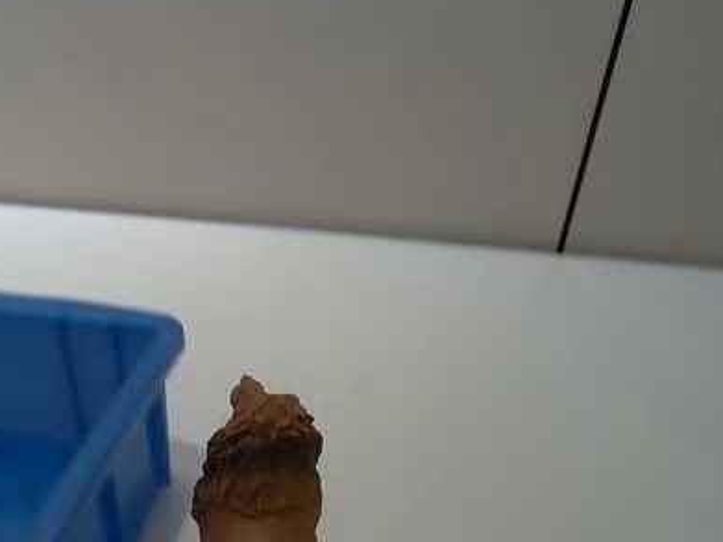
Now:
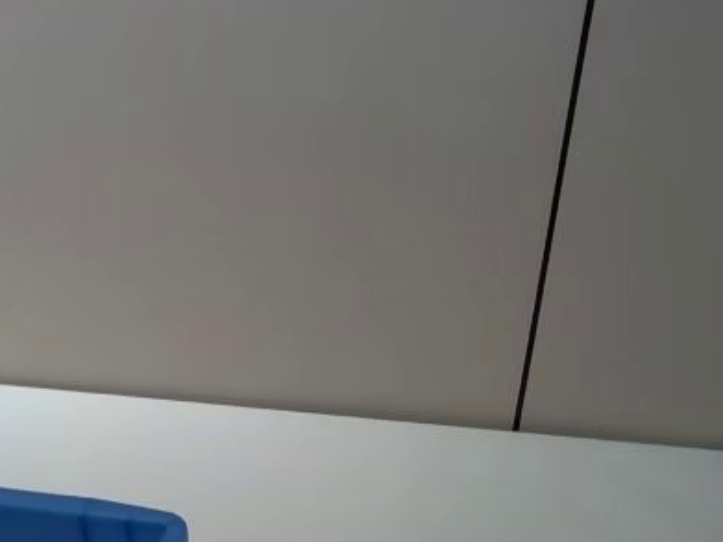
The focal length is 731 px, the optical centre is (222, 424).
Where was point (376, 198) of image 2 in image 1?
out of view
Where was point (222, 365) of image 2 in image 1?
[228, 175]
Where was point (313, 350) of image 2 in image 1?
[333, 156]
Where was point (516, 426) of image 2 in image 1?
[561, 247]
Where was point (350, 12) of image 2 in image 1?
out of view
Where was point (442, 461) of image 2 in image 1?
[477, 282]
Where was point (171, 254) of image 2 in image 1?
[168, 35]
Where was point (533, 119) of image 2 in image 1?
out of view
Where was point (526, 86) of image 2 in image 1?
out of view
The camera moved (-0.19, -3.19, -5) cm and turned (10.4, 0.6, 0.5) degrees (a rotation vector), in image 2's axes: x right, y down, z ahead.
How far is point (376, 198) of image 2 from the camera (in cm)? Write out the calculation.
Same point in image 1: out of view, so can't triangulate
Depth by eye: about 48.8 cm
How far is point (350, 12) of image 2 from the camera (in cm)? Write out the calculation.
Same point in image 1: out of view, so can't triangulate
Depth by eye: about 43.9 cm
